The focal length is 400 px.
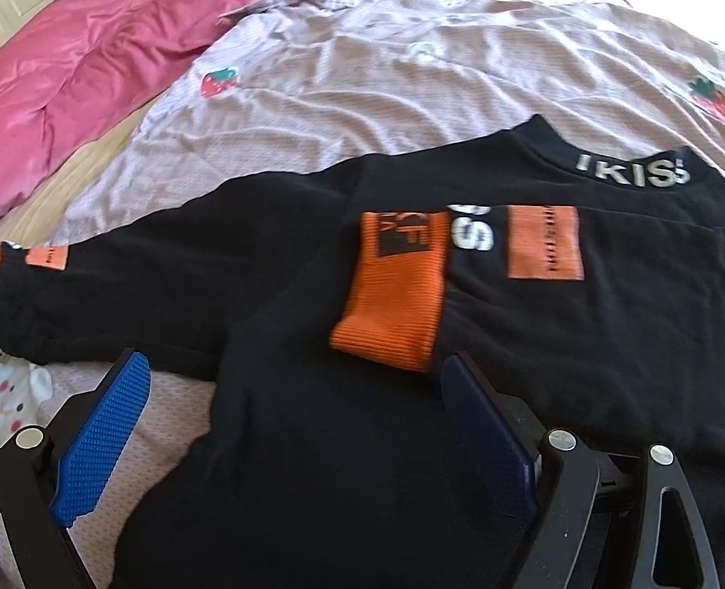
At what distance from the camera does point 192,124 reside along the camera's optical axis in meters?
0.381

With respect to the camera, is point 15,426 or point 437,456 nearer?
point 437,456

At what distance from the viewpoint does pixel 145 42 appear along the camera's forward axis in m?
0.492

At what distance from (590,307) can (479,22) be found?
326 millimetres

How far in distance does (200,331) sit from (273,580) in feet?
0.463

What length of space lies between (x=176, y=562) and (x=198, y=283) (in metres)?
0.167

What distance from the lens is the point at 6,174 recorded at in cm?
38.2

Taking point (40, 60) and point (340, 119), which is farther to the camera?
point (40, 60)

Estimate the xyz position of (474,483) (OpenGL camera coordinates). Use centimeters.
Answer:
(5.0, -8.0, -15.3)

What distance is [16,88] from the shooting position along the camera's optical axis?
1.332 feet

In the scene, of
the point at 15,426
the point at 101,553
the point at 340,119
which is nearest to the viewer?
the point at 101,553

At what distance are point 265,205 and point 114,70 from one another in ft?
1.691

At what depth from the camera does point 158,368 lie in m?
0.212

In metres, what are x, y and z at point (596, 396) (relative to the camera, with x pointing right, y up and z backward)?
(0.103, -0.046, -0.149)

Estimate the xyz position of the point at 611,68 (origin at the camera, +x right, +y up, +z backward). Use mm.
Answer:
(244, 194, -276)

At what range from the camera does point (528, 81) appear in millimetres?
290

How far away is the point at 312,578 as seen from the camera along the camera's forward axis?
133mm

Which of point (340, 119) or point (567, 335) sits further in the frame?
point (340, 119)

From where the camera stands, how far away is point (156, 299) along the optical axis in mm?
237

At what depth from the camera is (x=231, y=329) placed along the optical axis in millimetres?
204

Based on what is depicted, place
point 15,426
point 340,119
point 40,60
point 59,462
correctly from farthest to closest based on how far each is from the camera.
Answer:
point 40,60 > point 340,119 > point 15,426 > point 59,462

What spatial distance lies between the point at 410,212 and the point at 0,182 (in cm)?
56.4

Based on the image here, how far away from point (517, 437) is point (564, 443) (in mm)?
11
